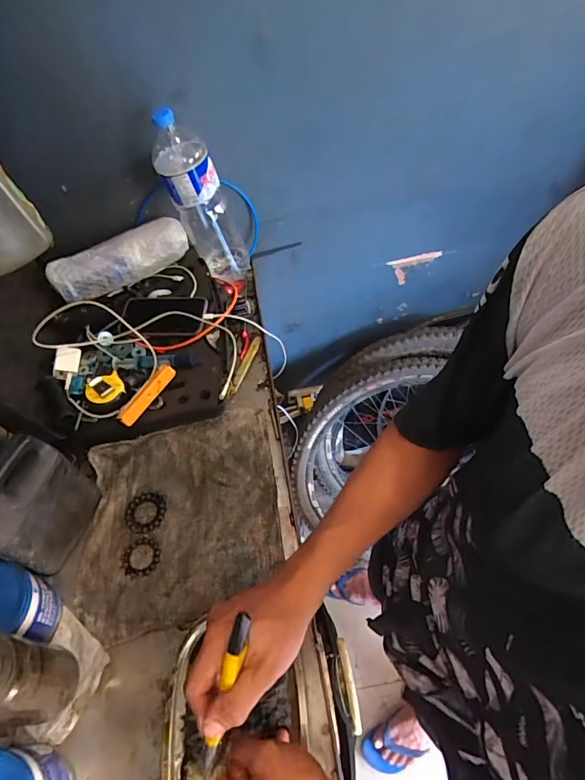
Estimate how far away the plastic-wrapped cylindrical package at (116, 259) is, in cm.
78.2
